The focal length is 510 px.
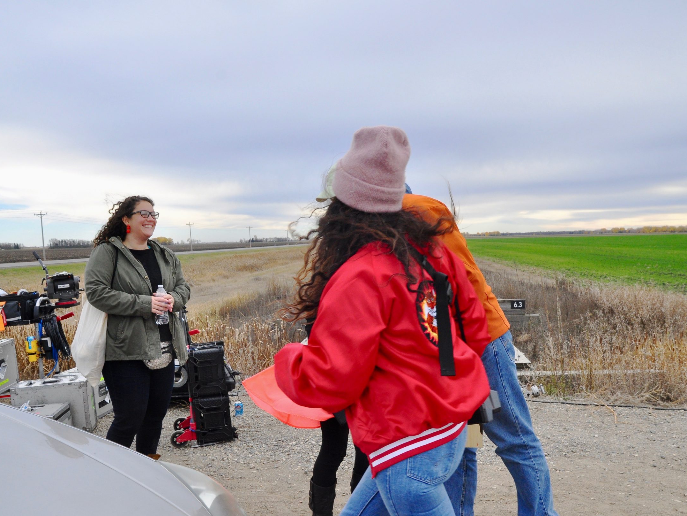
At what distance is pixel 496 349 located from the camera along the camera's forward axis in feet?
7.14

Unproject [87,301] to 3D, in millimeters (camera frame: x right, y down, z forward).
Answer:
(-1605, 271, 3263)

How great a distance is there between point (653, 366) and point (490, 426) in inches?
174

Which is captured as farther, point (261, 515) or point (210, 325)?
point (210, 325)

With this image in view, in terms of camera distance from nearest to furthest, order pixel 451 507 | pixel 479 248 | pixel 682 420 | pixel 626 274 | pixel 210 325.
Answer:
pixel 451 507 < pixel 682 420 < pixel 210 325 < pixel 626 274 < pixel 479 248

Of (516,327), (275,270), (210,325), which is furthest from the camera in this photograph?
(275,270)

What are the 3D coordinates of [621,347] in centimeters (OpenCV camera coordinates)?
(386, 125, 691)

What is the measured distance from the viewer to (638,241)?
244 feet

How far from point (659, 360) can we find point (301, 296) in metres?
5.34

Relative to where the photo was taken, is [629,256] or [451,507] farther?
[629,256]

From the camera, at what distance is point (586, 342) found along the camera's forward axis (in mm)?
8239

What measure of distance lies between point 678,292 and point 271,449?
55.6 ft

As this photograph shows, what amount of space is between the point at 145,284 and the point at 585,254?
179 ft

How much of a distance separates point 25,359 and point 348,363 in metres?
7.62

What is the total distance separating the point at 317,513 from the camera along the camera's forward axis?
2529 millimetres

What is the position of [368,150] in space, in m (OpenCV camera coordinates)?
(0.08, -0.34, 1.62)

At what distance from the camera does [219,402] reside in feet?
14.3

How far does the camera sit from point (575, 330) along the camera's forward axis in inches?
406

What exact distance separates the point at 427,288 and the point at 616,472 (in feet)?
9.78

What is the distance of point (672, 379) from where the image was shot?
5174 mm

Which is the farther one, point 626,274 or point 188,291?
point 626,274

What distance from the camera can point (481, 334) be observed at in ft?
5.69

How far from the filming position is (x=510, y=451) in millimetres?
2183
